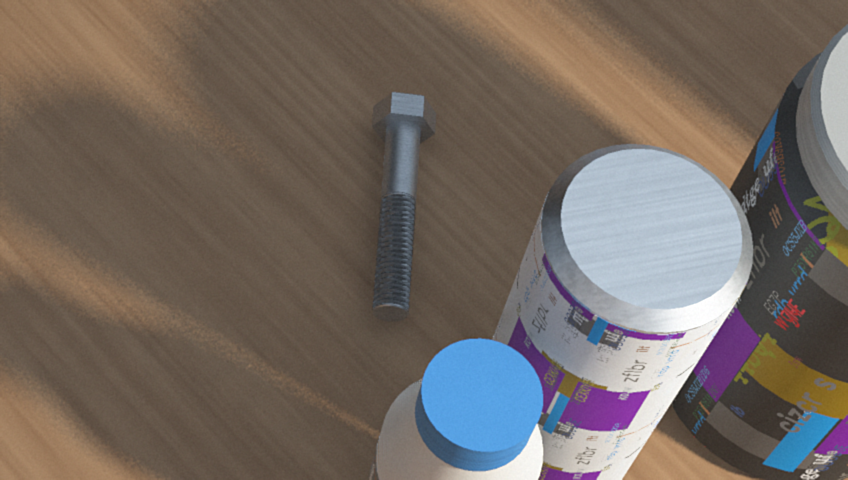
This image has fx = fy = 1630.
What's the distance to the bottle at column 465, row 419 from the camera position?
around 393 mm

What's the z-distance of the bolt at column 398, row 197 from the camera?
around 532 mm

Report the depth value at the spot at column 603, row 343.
around 396 mm

